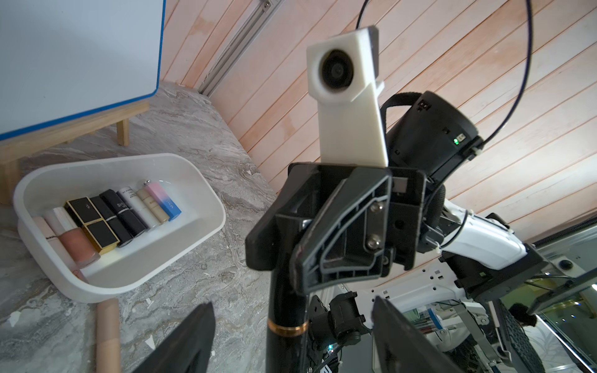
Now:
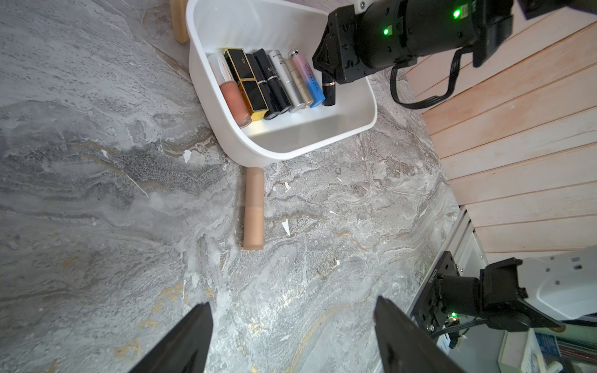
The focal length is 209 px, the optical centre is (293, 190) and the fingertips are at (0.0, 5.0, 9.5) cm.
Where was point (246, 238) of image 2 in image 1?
out of view
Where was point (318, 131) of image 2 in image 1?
[177, 242]
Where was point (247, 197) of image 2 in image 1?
[99, 333]
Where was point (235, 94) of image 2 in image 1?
[79, 238]
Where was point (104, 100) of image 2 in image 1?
out of view
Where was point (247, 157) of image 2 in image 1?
[91, 297]
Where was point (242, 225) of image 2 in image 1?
[94, 365]
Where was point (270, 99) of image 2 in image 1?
[123, 229]
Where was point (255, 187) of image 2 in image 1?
[108, 320]
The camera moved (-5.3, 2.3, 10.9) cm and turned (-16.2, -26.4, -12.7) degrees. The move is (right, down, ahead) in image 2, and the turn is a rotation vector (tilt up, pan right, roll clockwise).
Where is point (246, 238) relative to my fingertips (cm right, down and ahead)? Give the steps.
In image 1: out of view, so can't triangulate
Depth ≈ 20.6 cm
Right of the camera ≈ -4.6 cm
Down from the camera ≈ 4.4 cm
From the fingertips = (right, down, depth) - fingertips = (-4.6, 4.4, 20.6) - (0.0, 5.0, 9.5) = (-4.6, -0.6, 11.1) cm
If I closed now, would that point be between the fingertips? no
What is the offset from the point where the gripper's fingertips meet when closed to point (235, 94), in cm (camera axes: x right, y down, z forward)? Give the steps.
In image 1: (79, 238)
Lens distortion: small, but non-square pixels can throw off triangulation
Depth ≈ 21.9 cm
Right of the camera ≈ -6.1 cm
Down from the camera ≈ -9.5 cm
From the fingertips = (right, down, depth) - fingertips = (-6.1, -9.5, 21.9) - (0.0, 5.0, 9.5) = (-6.1, -14.5, 12.4) cm
If I closed now, would that point be between the fingertips? no
